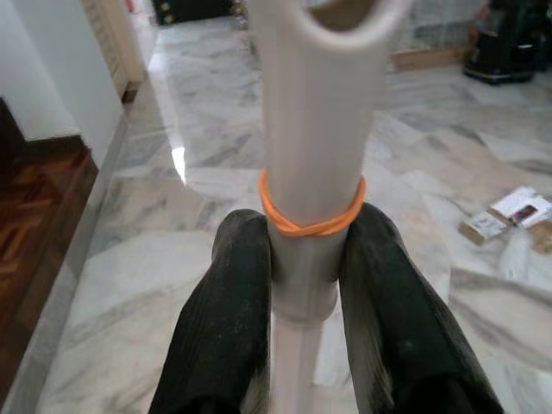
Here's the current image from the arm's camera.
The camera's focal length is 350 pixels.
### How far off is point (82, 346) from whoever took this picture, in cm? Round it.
90 cm

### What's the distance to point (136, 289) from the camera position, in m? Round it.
1.02 m

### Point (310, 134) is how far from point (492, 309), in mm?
1028 mm

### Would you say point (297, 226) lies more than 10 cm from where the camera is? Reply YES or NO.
NO

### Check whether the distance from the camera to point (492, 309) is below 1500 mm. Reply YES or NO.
YES

